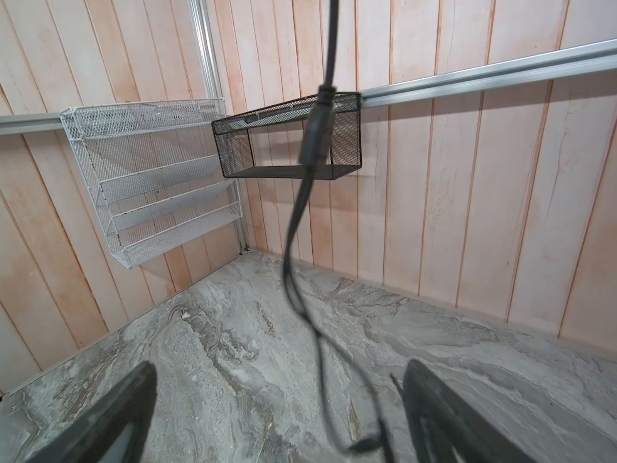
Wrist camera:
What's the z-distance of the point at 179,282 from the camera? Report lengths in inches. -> about 29.5 in
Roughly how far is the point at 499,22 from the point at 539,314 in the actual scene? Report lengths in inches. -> about 17.0 in
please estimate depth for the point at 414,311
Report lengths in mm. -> about 532 mm
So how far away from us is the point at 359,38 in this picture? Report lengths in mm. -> about 501 mm
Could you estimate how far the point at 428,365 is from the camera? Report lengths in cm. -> about 42.5 cm
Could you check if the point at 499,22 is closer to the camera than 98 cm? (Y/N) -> Y
